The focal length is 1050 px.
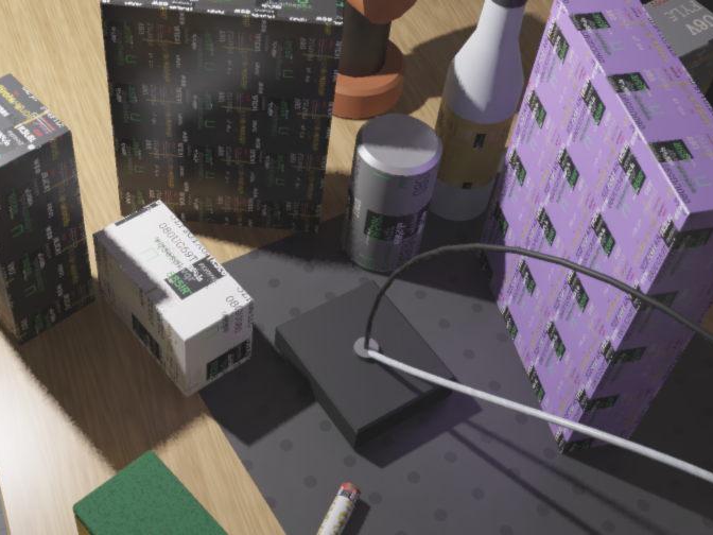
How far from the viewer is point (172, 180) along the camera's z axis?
0.842m

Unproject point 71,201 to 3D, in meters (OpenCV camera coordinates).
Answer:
(-0.198, -0.046, 0.722)

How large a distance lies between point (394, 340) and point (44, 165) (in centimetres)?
28.7

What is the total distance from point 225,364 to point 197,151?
0.554 feet

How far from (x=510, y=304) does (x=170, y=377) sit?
0.889ft

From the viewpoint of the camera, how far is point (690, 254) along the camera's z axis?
60.7cm

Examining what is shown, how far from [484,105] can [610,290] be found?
206 millimetres

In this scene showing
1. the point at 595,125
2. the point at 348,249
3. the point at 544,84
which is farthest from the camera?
the point at 348,249

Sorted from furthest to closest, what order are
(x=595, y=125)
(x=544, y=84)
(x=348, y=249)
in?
(x=348, y=249) > (x=544, y=84) > (x=595, y=125)

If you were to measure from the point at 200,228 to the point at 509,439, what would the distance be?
30.8cm

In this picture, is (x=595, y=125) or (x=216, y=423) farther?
(x=216, y=423)

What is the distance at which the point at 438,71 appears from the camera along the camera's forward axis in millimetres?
1037

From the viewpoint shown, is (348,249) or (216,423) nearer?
(216,423)

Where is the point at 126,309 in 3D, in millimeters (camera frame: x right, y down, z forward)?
(-173, 32, 786)

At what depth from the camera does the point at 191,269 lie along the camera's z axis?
0.755m

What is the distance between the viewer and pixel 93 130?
0.937 m

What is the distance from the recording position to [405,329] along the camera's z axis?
802 mm

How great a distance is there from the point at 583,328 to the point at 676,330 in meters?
0.065

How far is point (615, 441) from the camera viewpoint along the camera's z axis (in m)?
0.624

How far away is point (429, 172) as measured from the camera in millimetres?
786

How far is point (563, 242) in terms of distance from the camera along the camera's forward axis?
726mm

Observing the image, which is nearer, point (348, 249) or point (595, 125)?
point (595, 125)

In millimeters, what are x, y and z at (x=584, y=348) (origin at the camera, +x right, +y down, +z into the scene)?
(154, 55, 718)
